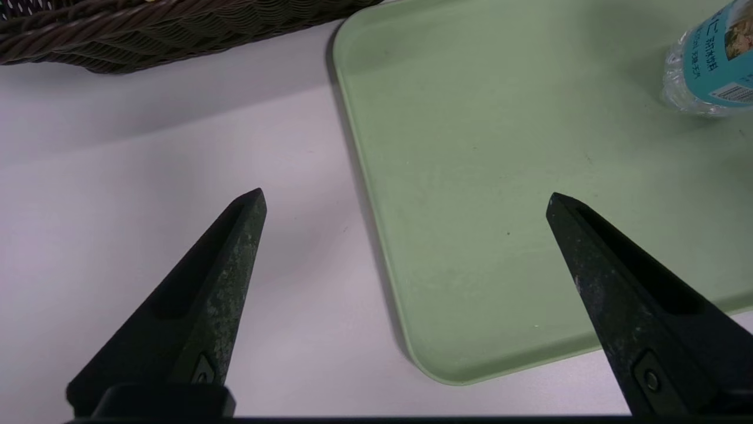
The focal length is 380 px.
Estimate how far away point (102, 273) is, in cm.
26.7
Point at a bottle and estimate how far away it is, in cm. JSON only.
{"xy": [707, 90], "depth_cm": 23.9}
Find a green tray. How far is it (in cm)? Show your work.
Location: (508, 112)
Opposite edges: (373, 207), (717, 120)
Span in pixels = sqrt((717 - 373)^2 + (207 - 120)^2) = 355 px
Actual span ≈ 25.5 cm
Depth = focal length * actual span / span in pixels = 380 * 25.5 / 355 = 27.3 cm
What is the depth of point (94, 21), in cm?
17.9
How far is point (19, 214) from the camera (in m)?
0.273
